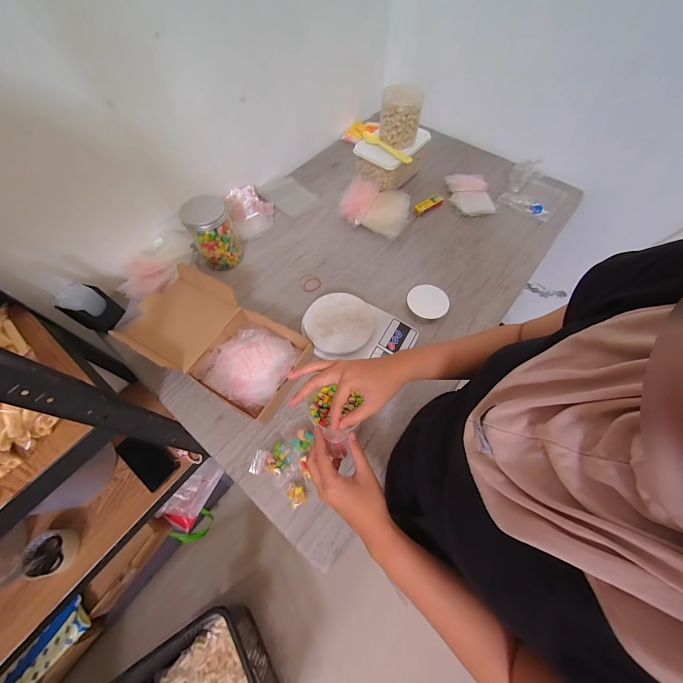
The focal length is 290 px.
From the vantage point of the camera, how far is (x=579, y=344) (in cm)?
22.3

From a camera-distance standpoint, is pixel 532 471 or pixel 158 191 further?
pixel 158 191

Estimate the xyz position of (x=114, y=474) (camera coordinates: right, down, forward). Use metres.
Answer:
(-0.558, 0.326, 0.713)

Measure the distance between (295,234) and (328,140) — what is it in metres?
0.41

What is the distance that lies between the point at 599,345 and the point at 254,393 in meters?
0.45

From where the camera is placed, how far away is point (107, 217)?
58.8 centimetres

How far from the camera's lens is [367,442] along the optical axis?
1.671ft

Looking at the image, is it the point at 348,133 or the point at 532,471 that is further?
the point at 348,133

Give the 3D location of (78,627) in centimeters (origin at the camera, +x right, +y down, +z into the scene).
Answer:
(-73.8, 80.2, 81.4)

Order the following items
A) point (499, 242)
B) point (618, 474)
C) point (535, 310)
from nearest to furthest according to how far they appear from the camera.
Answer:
point (618, 474) < point (499, 242) < point (535, 310)

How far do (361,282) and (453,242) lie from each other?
28.1cm

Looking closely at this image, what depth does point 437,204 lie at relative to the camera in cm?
79.4

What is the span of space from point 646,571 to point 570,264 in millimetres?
1245

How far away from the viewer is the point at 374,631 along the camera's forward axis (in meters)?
1.09

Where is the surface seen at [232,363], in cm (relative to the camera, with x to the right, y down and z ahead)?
(-19.8, 4.0, 52.7)

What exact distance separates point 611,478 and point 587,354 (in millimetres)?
87

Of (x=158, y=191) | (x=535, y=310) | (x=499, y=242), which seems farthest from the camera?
(x=535, y=310)

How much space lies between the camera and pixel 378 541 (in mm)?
325

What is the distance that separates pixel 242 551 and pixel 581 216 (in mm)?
1733

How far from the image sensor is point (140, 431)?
0.49 metres

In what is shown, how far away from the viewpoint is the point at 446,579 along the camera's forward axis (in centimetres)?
30.2

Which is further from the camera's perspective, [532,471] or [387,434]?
[387,434]

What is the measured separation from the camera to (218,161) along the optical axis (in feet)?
3.01
